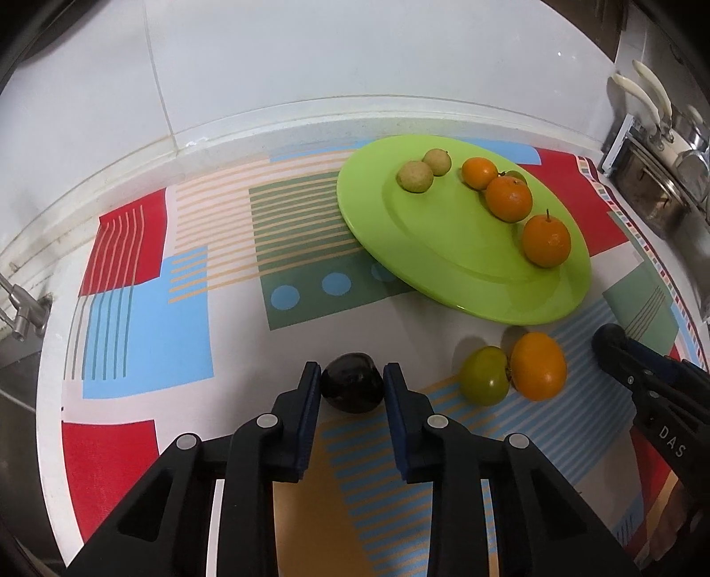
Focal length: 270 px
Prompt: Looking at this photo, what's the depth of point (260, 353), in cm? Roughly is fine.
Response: 14 centimeters.

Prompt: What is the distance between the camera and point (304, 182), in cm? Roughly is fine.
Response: 21 centimeters.

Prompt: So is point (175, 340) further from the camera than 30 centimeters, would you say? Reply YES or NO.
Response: NO.

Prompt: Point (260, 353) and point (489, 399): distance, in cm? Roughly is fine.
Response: 12 centimeters.

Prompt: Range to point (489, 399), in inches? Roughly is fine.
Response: 4 inches.

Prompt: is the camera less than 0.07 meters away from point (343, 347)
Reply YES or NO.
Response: NO.

